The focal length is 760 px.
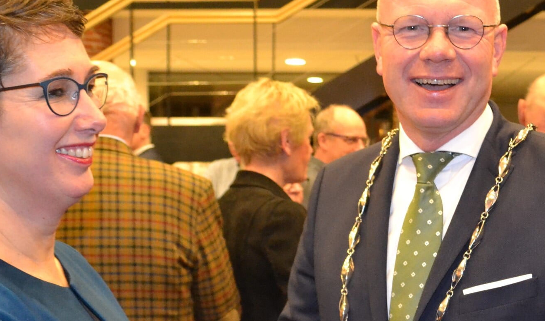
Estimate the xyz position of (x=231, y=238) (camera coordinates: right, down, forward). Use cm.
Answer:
(-15, 29, 288)

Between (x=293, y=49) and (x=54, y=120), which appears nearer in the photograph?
(x=54, y=120)

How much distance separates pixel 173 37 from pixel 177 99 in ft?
3.46

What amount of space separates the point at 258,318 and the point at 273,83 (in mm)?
969

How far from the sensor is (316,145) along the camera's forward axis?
502 centimetres

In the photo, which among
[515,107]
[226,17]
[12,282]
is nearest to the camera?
[12,282]

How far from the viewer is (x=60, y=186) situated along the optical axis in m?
1.36

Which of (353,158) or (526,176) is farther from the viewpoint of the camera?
(353,158)

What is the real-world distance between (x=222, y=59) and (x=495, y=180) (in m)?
7.45

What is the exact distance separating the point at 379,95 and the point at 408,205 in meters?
5.14

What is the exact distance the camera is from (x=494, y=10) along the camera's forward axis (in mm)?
1621

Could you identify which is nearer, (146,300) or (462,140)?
(462,140)

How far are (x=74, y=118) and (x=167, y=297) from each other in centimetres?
122

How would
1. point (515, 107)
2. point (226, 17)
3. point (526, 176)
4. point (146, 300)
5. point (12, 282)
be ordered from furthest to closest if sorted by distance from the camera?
1. point (515, 107)
2. point (226, 17)
3. point (146, 300)
4. point (526, 176)
5. point (12, 282)

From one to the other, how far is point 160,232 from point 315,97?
4.50m

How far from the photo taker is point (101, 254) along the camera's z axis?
7.97ft

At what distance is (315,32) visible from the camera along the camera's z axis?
787cm

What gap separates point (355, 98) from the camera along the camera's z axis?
671 cm

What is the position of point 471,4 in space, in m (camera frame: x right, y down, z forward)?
(0.40, -0.32, 1.58)

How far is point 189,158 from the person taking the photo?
6.61 m

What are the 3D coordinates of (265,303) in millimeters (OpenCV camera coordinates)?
(-25, 533, 2846)

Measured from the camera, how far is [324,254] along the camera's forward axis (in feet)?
5.55

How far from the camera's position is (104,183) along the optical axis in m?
2.46
